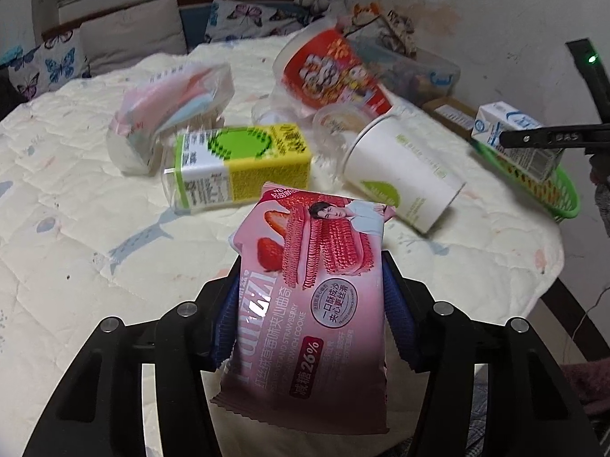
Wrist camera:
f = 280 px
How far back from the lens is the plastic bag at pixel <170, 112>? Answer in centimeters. About 20.6 centimeters
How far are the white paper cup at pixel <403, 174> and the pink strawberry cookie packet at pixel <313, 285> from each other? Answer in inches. About 4.9 inches
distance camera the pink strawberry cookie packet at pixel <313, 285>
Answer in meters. About 0.102 meters
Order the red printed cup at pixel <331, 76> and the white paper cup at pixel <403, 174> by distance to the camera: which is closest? The white paper cup
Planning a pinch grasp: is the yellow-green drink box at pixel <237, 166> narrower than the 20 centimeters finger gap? Yes
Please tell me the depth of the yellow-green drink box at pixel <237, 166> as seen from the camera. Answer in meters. About 0.190 meters
